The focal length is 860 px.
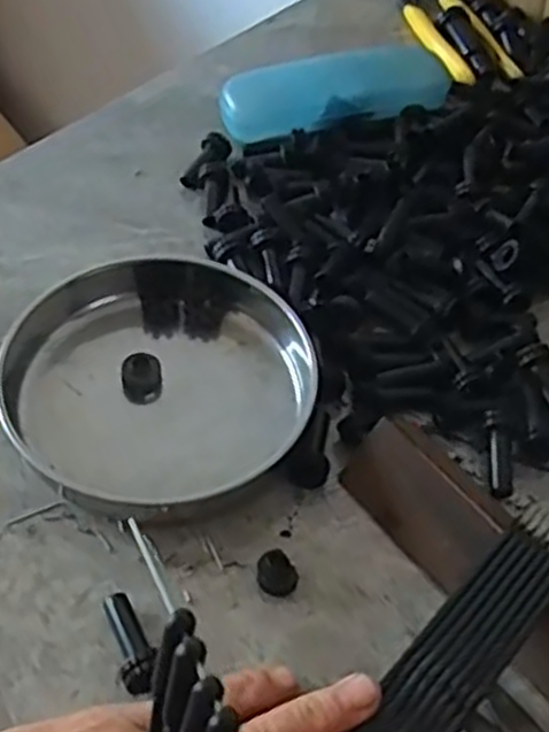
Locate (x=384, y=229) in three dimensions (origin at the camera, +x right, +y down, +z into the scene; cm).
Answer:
(6.0, -7.5, 47.3)

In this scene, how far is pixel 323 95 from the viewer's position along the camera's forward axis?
1.783 ft

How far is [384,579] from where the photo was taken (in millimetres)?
359

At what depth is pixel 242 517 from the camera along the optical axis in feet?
1.219

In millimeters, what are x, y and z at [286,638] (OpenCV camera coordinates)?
(5, 108, 341)

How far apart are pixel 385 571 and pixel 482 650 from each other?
55 mm

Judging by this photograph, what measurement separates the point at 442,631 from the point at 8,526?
18.2 cm

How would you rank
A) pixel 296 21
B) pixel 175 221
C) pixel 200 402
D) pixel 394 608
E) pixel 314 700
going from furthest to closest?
pixel 296 21 → pixel 175 221 → pixel 200 402 → pixel 394 608 → pixel 314 700

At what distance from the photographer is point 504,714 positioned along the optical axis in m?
0.327

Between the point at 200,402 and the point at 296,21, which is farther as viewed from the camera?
the point at 296,21

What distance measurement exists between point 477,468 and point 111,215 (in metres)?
0.249

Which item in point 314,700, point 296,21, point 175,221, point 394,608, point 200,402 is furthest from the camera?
point 296,21

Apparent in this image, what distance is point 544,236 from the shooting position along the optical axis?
0.494 metres

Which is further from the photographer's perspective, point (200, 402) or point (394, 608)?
point (200, 402)

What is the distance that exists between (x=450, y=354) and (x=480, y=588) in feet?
0.418

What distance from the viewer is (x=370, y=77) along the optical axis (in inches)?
21.76

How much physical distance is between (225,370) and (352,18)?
0.367 meters

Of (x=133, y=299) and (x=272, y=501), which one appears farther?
(x=133, y=299)

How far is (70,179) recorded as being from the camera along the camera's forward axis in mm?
515

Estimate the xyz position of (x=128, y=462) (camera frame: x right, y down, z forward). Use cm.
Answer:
(-6.7, 4.4, 39.0)

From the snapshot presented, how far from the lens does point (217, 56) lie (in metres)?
0.611

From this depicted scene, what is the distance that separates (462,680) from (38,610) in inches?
6.51

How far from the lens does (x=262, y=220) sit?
47.6 cm
